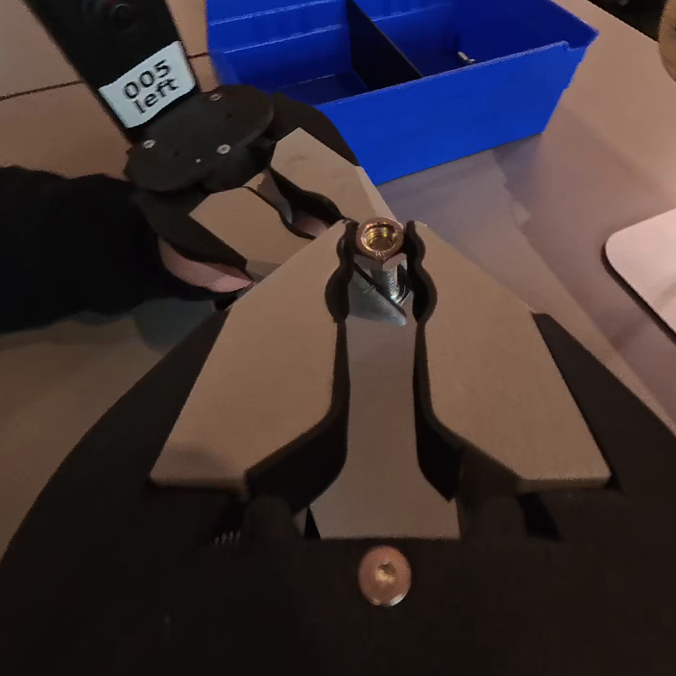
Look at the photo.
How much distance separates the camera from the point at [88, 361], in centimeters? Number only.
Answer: 32.7
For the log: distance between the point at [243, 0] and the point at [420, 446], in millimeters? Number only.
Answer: 472
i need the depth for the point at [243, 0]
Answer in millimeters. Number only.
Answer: 391
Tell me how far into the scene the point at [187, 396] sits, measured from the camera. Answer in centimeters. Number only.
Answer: 8.1
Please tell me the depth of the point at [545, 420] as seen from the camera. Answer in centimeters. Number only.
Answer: 7.2
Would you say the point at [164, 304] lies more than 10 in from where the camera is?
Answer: Yes.
